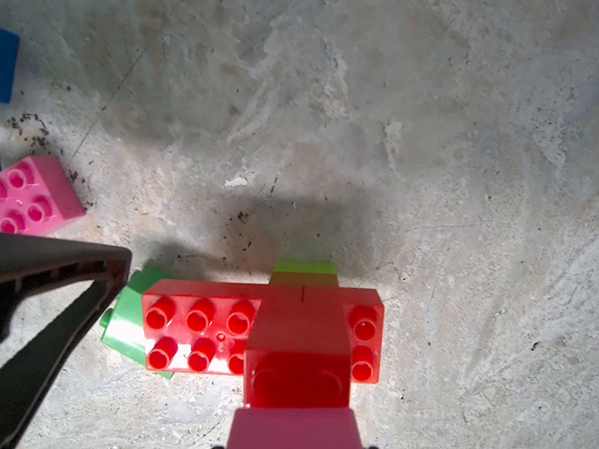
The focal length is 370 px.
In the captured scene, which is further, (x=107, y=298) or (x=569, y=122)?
(x=569, y=122)

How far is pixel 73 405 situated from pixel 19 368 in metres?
0.140

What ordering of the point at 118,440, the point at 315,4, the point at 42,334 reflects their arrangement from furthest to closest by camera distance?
the point at 118,440 > the point at 315,4 > the point at 42,334

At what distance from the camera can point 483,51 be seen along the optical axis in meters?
0.185

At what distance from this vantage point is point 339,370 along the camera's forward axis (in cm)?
10.6

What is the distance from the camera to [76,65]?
186 millimetres

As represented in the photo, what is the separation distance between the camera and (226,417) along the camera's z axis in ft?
0.702

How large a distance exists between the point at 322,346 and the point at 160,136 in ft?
0.442

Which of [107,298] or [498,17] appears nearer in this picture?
[107,298]

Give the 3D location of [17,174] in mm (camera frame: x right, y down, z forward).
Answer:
(-134, -22, 175)

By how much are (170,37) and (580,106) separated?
19.9 centimetres

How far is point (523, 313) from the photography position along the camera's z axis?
0.667 ft

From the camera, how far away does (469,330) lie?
0.205 m

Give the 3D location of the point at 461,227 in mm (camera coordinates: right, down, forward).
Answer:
(83, 2, 197)

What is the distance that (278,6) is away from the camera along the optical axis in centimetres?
18.2

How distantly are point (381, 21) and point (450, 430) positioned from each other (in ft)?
0.687

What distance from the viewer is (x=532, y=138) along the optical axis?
19.0 centimetres

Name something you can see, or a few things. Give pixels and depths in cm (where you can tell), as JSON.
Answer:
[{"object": "lime brick", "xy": [303, 267]}, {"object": "small red brick", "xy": [298, 352], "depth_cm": 10.6}, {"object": "long red brick", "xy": [199, 332], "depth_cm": 14.0}]
